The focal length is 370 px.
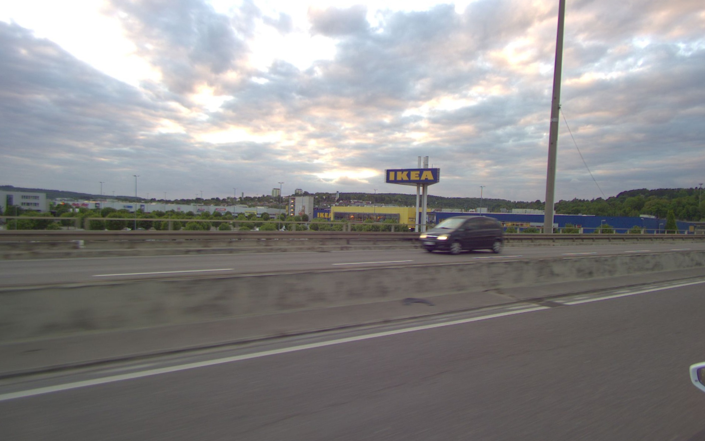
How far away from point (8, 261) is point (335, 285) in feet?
33.3

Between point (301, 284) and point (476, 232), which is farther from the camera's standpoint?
point (476, 232)

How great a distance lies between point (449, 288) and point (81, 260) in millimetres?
10329

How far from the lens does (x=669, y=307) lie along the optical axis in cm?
692

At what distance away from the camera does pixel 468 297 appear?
7.00m

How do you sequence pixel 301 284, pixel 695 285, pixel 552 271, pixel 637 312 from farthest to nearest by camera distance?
pixel 695 285
pixel 552 271
pixel 637 312
pixel 301 284

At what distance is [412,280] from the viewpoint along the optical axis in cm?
674

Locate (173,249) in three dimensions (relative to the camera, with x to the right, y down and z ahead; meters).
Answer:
(-6.19, 0.95, 12.73)

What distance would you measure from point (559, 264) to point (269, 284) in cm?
735

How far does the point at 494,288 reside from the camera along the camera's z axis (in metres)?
7.55

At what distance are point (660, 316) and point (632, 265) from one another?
5.71m

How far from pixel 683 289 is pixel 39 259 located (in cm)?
1752

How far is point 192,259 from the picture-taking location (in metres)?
11.4

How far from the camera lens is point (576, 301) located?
729 cm

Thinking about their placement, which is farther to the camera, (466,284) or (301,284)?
(466,284)

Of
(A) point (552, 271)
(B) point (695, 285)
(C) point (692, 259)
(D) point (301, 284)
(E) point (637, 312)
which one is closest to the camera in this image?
(D) point (301, 284)

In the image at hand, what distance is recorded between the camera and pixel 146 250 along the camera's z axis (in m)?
12.3

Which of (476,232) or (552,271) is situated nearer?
(552,271)

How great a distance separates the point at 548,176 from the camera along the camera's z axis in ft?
110

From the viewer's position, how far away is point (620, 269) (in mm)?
10563

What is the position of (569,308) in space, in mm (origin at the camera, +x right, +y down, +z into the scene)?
(3946, 1542, 6673)

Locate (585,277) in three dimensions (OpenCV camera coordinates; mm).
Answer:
(6047, 1419, 9529)

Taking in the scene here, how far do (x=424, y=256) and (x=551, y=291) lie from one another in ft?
20.8
